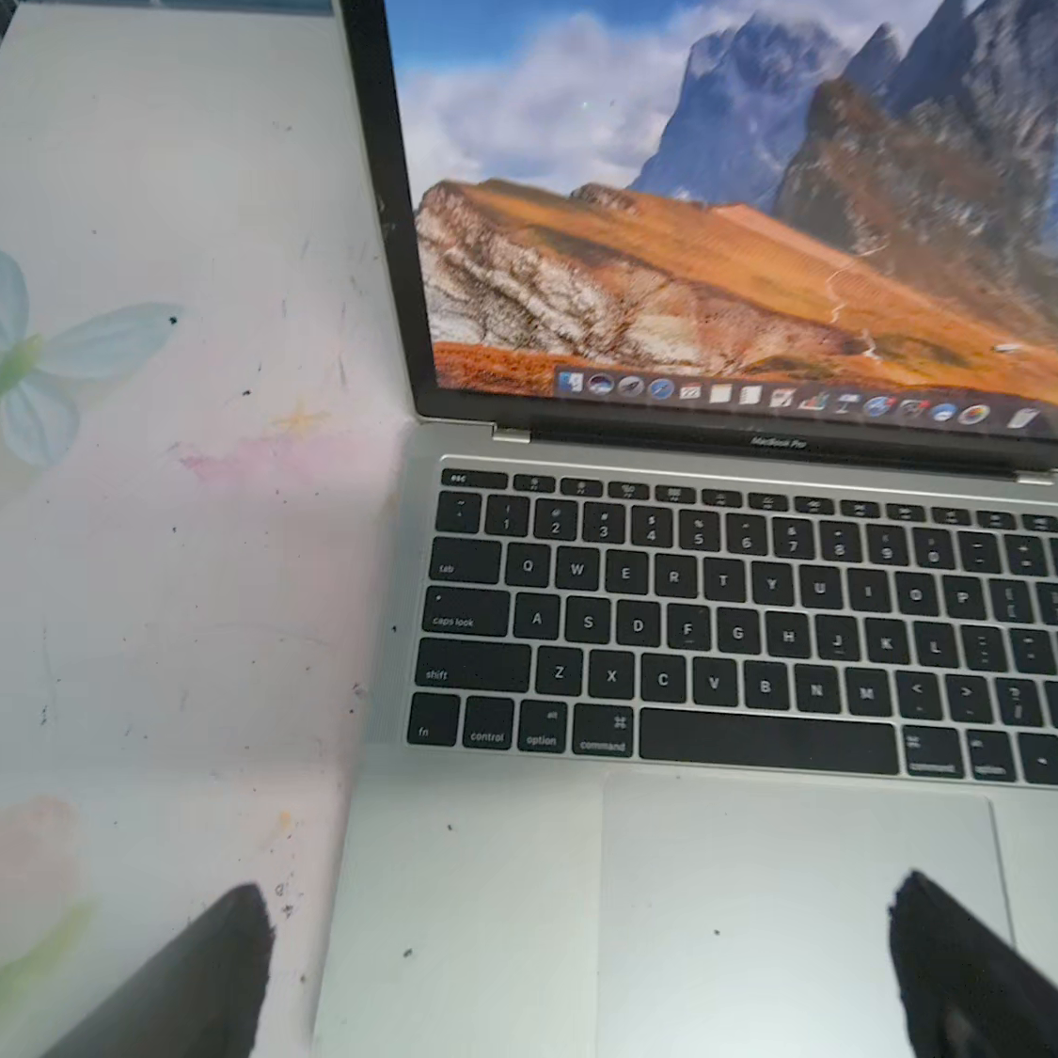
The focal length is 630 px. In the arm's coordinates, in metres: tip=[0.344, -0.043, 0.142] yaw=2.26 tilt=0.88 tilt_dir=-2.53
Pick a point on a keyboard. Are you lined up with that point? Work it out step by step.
Keyboard: at (689, 624)
Where the gripper would land if it went straight down: (547, 858)
Offset right in the picture ≈ 0.053 m
Offset up in the picture ≈ 0.073 m
Picture right, in the arm's axes = (cos(yaw), sin(yaw)) = (cos(2.26), sin(2.26)) = (-0.636, 0.772)
Picture up, in the arm's axes = (-sin(yaw), cos(yaw)) = (-0.772, -0.636)
Move = offset right × picture right + offset up × picture up = 0.053 × (-0.636, 0.772) + 0.073 × (-0.772, -0.636) = (-0.090, -0.006) m
Target = tip + move = (0.344, -0.043) + (-0.090, -0.006) = (0.254, -0.049) m
Length of the move = √((-0.090)² + (-0.006)²) = 0.090 m
Lined up (within 0.02 m)? 0.090 ≥ 0.02, so no
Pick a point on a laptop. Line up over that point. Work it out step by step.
Laptop: at (846, 225)
Where the gripper would land if it went straight down: (547, 858)
Offset right in the picture ≈ 0.086 m
Offset up in the picture ≈ 0.165 m
Picture right, in the arm's axes = (cos(yaw), sin(yaw)) = (cos(2.26), sin(2.26)) = (-0.636, 0.772)
Picture up, in the arm's axes = (-sin(yaw), cos(yaw)) = (-0.772, -0.636)
Move = offset right × picture right + offset up × picture up = 0.086 × (-0.636, 0.772) + 0.165 × (-0.772, -0.636) = (-0.182, -0.039) m
Target = tip + move = (0.344, -0.043) + (-0.182, -0.039) = (0.162, -0.082) m
Length of the move = √((-0.182)² + (-0.039)²) = 0.186 m
Lined up to begin with (within 0.02 m)? 0.186 ≥ 0.02, so no
